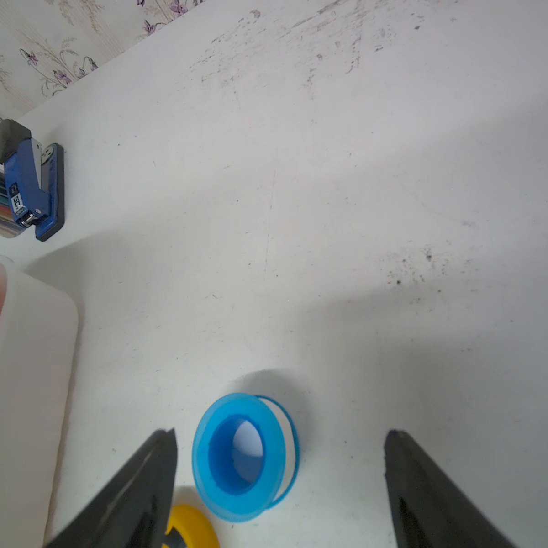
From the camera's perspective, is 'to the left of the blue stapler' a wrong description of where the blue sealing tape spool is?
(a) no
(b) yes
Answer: b
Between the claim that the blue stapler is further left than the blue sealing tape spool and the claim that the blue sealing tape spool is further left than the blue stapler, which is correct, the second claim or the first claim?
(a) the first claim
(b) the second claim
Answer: a
